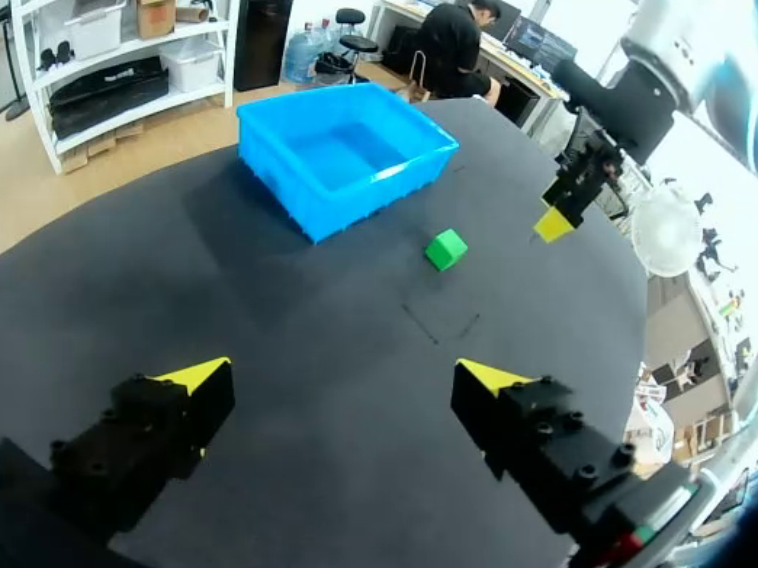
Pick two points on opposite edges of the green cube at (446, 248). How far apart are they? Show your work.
Actual size ≈ 4.3 cm
Edge pixels: (432, 263), (460, 235)
Size in pixels = √((460 − 432)² + (263 − 235)²) = 40 px
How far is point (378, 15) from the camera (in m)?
2.045
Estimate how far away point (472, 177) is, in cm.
45.1
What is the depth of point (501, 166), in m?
0.509
